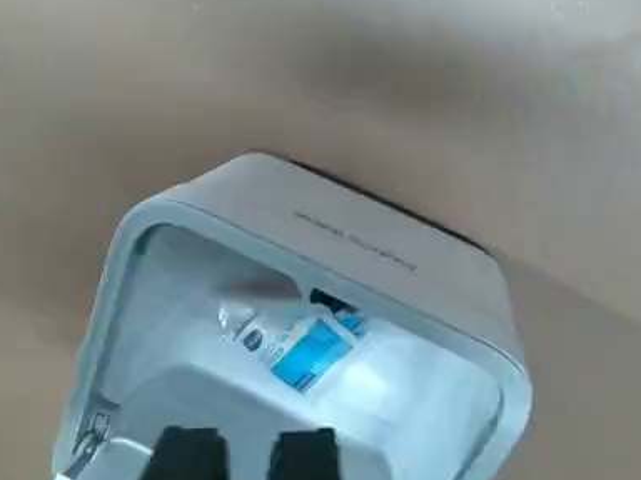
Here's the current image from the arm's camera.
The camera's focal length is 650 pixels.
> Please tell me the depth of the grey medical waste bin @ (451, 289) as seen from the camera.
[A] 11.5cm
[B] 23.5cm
B
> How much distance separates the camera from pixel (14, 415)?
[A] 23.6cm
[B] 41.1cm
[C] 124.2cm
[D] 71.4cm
B
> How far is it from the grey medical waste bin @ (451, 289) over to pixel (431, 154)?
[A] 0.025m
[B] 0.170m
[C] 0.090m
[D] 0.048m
C
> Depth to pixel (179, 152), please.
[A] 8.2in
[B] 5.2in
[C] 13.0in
C
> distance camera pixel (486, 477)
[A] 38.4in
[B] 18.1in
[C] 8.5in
C
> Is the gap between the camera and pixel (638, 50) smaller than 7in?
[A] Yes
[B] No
B
